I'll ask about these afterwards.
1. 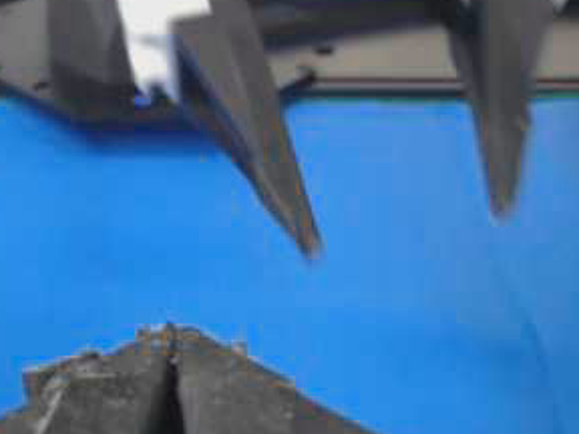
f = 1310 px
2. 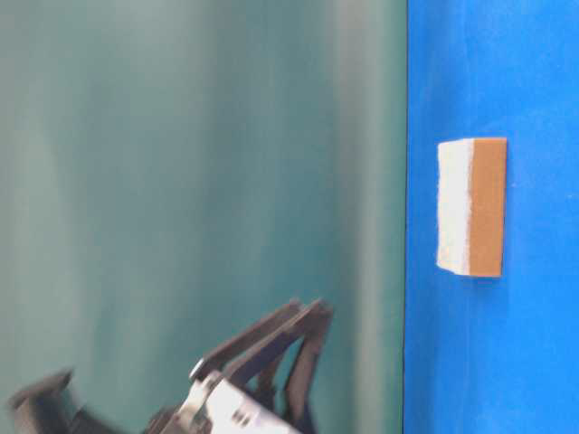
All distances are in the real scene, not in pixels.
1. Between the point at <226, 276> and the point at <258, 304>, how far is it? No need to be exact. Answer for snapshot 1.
about 28 mm
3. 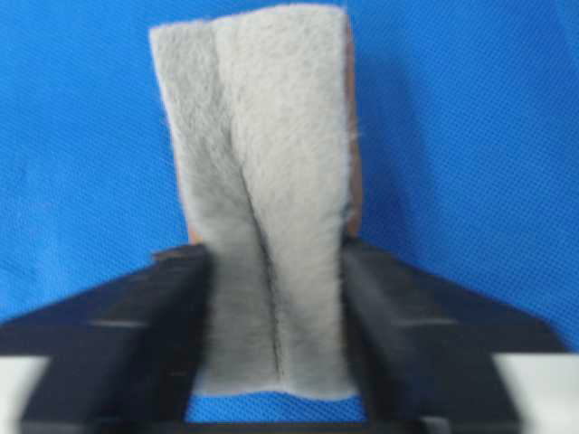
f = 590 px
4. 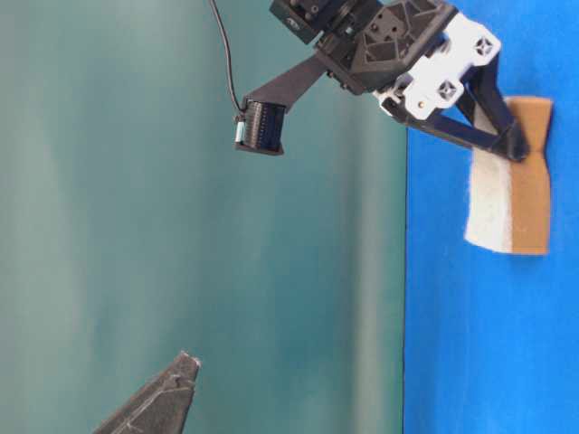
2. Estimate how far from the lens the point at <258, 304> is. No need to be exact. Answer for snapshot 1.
about 634 mm
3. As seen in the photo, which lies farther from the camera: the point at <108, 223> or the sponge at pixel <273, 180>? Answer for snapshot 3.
the point at <108, 223>
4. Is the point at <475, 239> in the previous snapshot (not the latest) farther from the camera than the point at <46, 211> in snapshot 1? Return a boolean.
false
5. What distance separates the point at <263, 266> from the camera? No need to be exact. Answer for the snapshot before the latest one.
about 156 mm
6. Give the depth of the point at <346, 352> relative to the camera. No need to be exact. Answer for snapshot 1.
about 606 mm
